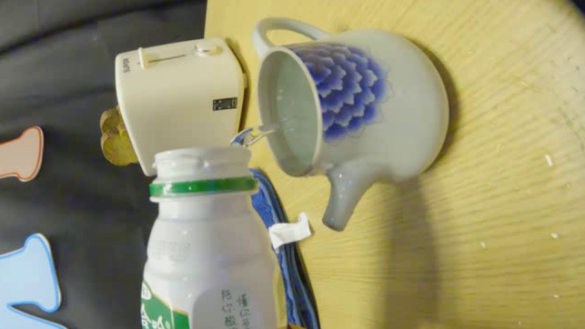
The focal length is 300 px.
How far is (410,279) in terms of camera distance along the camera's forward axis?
0.157 metres

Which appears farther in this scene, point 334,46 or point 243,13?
point 243,13

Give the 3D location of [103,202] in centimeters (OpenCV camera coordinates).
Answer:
(-34.2, 7.1, 44.4)

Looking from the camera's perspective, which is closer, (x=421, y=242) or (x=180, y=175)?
(x=180, y=175)

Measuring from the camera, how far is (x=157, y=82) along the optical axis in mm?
301

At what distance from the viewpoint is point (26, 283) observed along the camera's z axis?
0.311 meters

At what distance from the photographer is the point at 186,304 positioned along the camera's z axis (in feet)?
0.239

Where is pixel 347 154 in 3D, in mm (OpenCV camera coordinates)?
(20, -4, 103)

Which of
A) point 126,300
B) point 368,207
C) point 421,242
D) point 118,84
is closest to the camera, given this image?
point 421,242

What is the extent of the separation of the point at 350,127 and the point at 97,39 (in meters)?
0.626

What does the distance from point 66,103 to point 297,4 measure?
0.498m

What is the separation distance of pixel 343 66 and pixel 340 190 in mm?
50

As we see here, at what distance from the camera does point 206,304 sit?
74 millimetres

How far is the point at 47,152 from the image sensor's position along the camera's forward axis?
420mm

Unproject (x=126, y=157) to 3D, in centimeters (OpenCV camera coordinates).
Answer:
(-25.5, -1.9, 40.1)

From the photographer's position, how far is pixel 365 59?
0.099 m

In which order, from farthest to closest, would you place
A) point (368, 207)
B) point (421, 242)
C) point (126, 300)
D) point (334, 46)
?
1. point (126, 300)
2. point (368, 207)
3. point (421, 242)
4. point (334, 46)

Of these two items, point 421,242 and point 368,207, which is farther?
point 368,207

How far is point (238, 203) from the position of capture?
9.1 centimetres

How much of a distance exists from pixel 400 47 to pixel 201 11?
611mm

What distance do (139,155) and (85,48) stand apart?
0.343 meters

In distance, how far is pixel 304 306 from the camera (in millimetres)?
270
